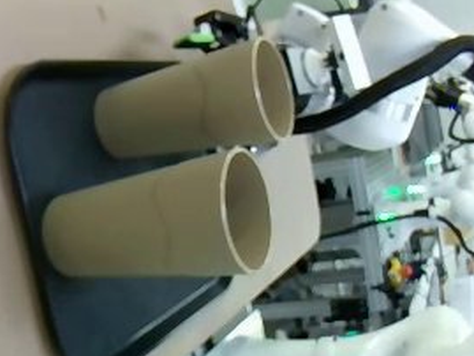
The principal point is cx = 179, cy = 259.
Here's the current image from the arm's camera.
### quick one: x, y, z of the tan cup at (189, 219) from the camera in centimeters? axes x right, y down, z forward.
(0.6, -2.6, 40.6)

